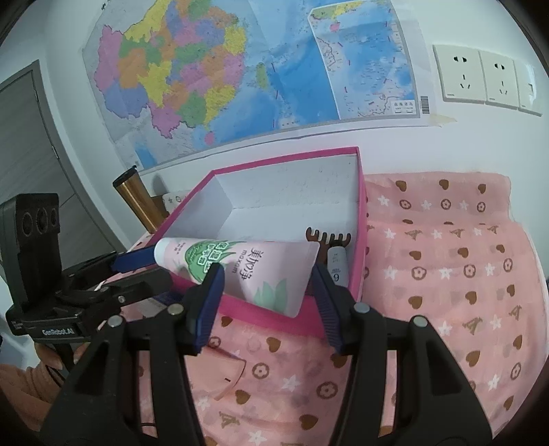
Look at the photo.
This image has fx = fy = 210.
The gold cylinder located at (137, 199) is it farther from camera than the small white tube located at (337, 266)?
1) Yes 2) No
1
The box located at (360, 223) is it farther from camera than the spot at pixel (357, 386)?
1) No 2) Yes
2
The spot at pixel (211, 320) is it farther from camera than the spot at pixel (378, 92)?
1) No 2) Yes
1
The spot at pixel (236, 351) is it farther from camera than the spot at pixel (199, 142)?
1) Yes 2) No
2
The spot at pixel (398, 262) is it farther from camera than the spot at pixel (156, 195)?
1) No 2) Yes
1
